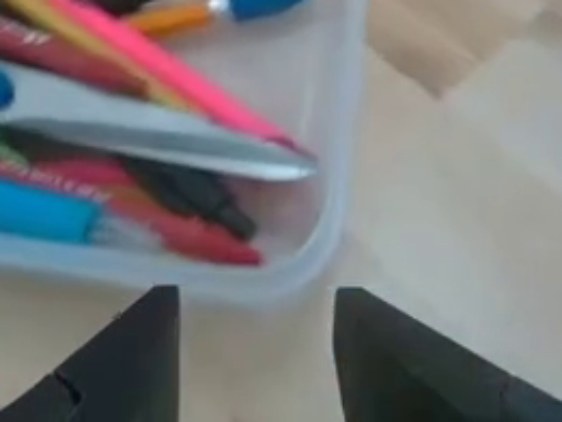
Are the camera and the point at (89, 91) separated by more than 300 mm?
No
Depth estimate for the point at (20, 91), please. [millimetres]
Approx. 166 mm
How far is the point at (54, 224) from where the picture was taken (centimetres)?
Approx. 15.7 cm
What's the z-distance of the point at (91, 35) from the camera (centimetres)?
Approx. 17.6 cm
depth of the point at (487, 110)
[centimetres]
Approx. 18.7 cm
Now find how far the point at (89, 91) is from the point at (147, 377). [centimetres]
Approx. 11.1 cm
